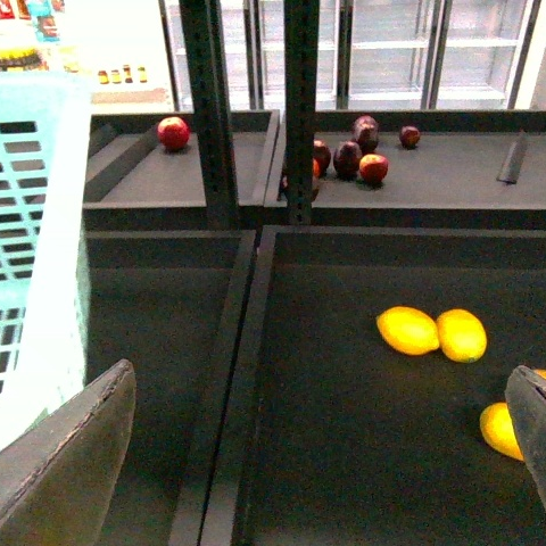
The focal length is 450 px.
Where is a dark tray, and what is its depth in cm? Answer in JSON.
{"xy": [374, 479], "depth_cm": 51.0}
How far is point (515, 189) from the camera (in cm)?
115.0
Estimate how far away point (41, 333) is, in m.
0.197
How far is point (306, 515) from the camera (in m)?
0.470
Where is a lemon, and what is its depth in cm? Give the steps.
Position in the image: (464, 334)
Edges: (440, 339), (484, 331)
Apparent size = sqrt((484 - 440)^2 + (339 - 331)^2) = 45 px
Physical size ≈ 6.3 cm
Depth = focal length * physical size / apparent size = 450 * 6.3 / 45 = 63.0 cm
